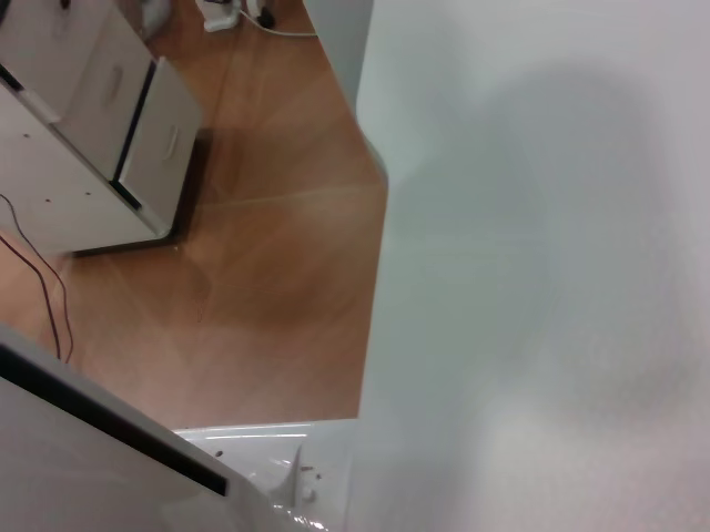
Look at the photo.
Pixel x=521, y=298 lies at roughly 0.271 metres from the camera.
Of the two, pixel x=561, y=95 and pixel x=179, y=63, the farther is pixel x=179, y=63.
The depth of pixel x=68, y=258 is 1.343 metres.
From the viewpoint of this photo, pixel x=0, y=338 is 0.404 metres away.
